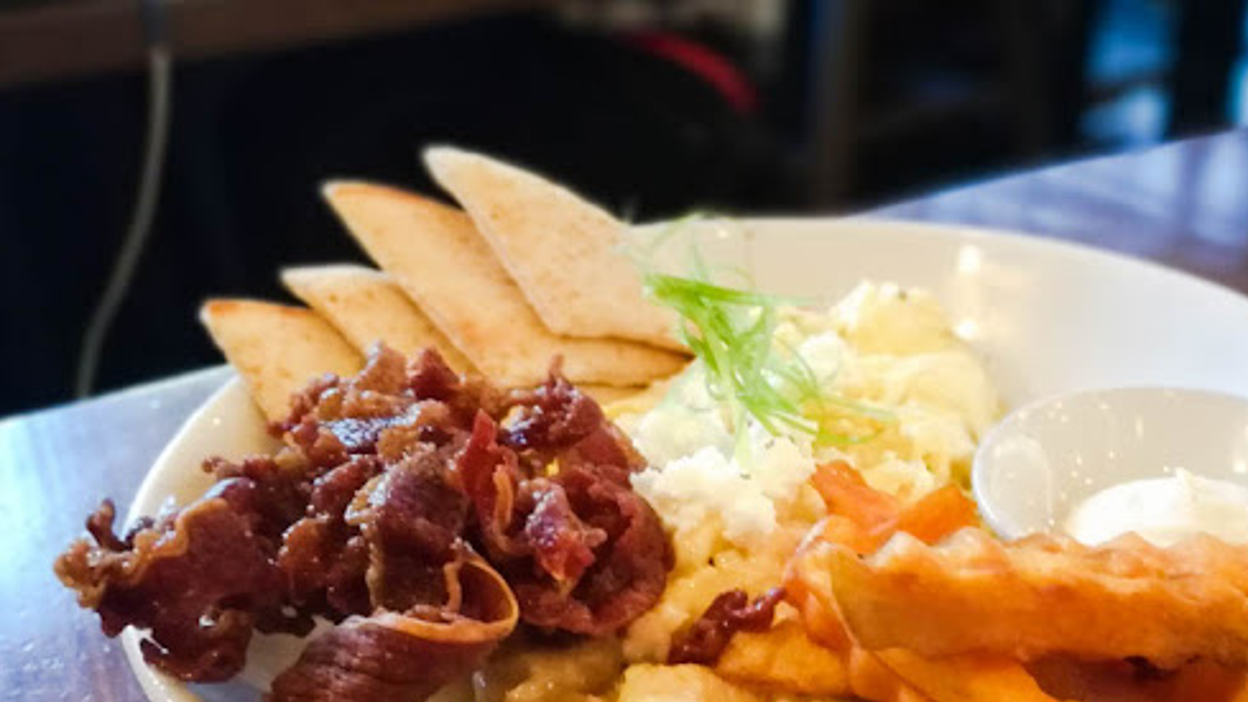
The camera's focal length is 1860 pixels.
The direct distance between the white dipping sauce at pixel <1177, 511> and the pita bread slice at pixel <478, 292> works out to 15.1 cm.
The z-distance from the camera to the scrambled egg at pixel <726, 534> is 29.4 cm.
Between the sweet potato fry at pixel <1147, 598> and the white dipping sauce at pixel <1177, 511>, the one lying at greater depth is the white dipping sauce.
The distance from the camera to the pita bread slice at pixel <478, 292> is 37.5 cm.
